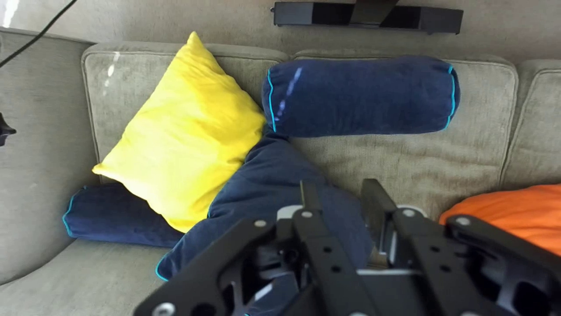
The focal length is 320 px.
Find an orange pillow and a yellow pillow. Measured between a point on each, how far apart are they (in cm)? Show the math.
Orange pillow: at (523, 211), depth ≈ 73.6 cm
Yellow pillow: at (191, 134), depth ≈ 73.2 cm
Offset in the image plane ≈ 77.6 cm
Depth offset = 73.6 - 73.2 = 0.4 cm
Total distance = √(offset in the image plane² + depth offset²) = √(77.6² + 0.4²) = 77.6 cm
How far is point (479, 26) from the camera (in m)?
1.107
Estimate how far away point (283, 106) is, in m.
0.698
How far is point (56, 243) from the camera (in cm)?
90.8
